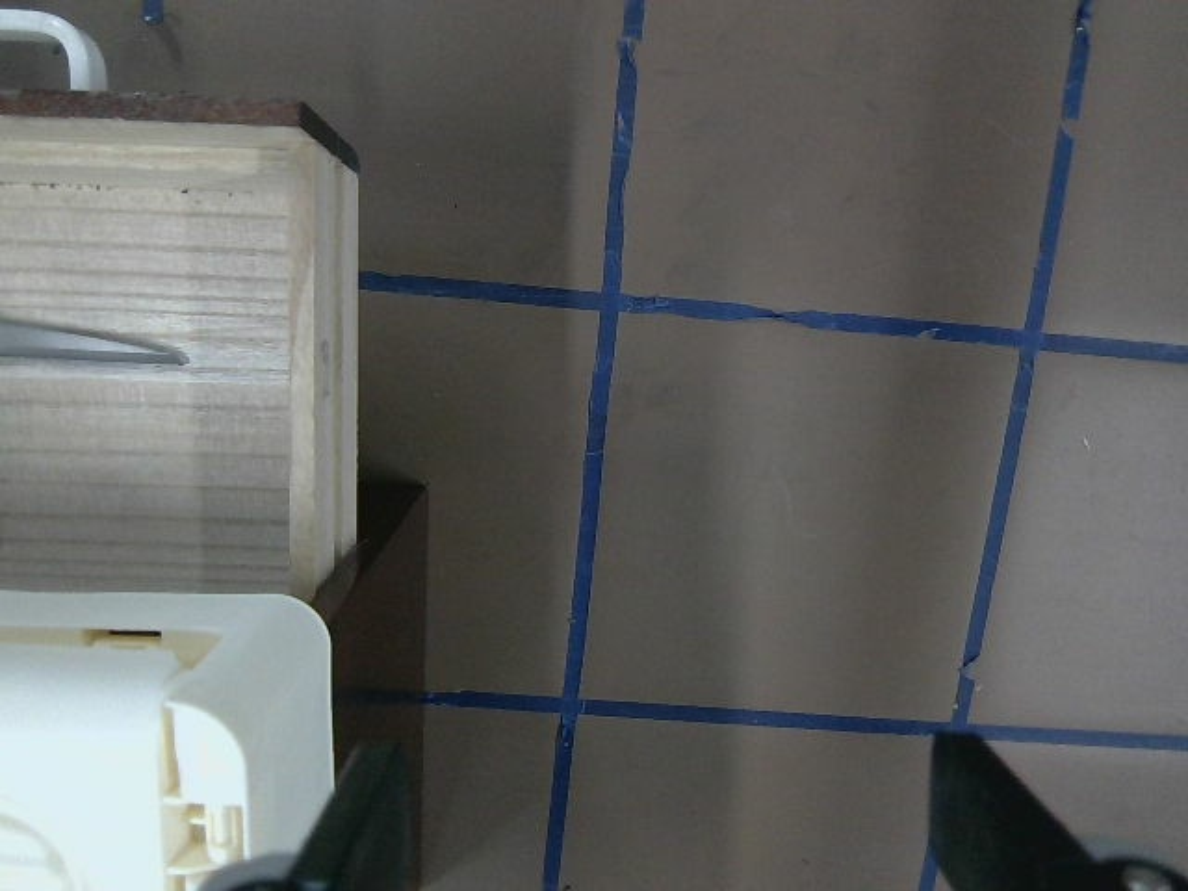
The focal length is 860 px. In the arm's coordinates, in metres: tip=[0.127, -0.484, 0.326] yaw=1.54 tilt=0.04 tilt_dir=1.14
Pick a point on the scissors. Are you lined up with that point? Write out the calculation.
Scissors: pixel (23, 338)
Where the gripper would land: (598, 474)
Gap right in the picture: about -0.234 m
Gap up in the picture: about 0.083 m
Picture right, in the arm's axes = (cos(yaw), sin(yaw)) = (cos(1.54), sin(1.54)) = (0.031, 1.000)
Picture up, in the arm's axes = (-sin(yaw), cos(yaw)) = (-1.000, 0.031)
Move = gap right * picture right + gap up * picture up = -0.234 * (0.031, 1.000) + 0.083 * (-1.000, 0.031) = (-0.090, -0.231) m
New position = tip + move = (0.127, -0.484) + (-0.090, -0.231) = (0.037, -0.715) m
Length of the move = sqrt((-0.090)^2 + (-0.231)^2) = 0.248 m
Lined up (within 0.02 m)? 0.248 >= 0.02, so no
